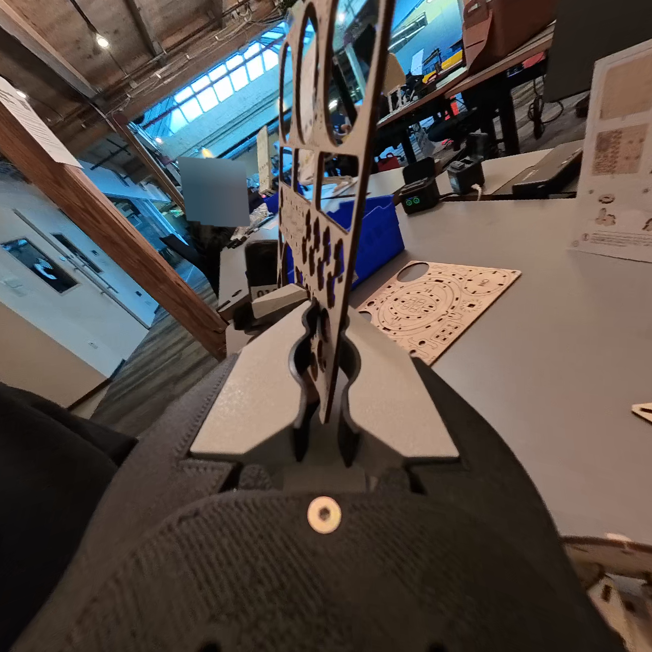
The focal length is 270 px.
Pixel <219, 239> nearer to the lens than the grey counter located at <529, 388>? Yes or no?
no
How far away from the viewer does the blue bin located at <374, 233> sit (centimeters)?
47.7
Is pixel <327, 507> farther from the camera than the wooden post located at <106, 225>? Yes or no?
no
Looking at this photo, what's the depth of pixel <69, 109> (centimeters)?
448.1
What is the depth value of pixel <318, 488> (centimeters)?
25.3
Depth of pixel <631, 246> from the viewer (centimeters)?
26.1
